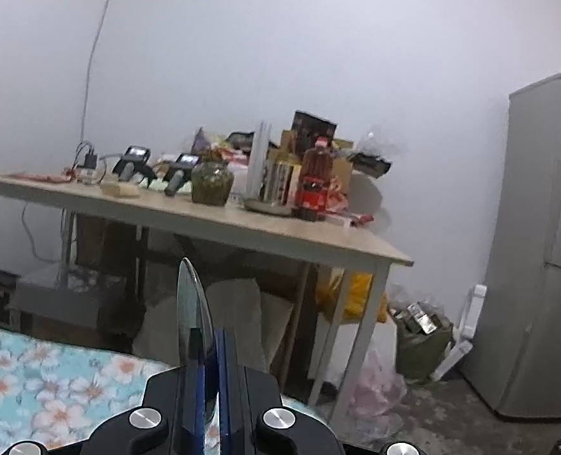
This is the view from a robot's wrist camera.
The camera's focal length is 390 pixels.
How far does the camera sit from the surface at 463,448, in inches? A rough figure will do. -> 48 inches, roughly.
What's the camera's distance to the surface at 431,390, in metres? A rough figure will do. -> Approximately 1.70 metres.
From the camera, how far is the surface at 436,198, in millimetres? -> Close to 2000 millimetres.
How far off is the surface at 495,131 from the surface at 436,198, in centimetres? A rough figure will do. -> It comes to 54 centimetres.
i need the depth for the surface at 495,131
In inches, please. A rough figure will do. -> Close to 77 inches.
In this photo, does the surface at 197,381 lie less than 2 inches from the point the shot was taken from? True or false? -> false
